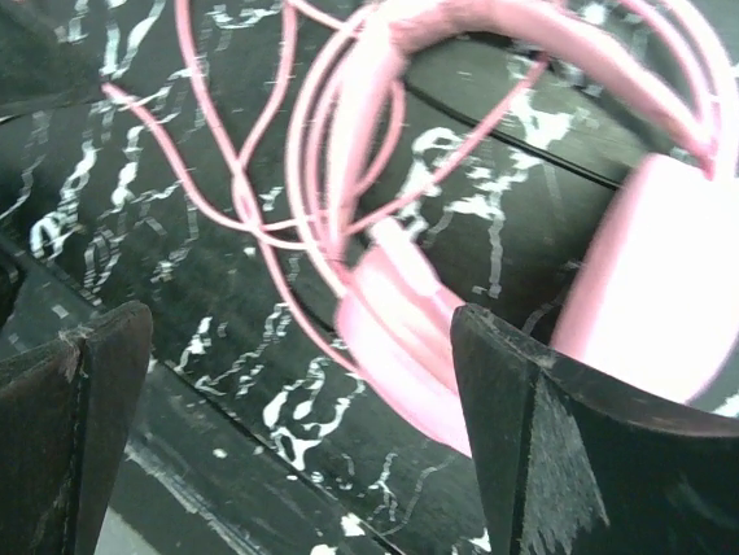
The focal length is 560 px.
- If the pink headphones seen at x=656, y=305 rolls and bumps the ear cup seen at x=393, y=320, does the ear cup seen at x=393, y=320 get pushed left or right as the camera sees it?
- left
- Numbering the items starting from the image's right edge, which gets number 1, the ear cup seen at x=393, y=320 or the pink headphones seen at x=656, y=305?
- the pink headphones
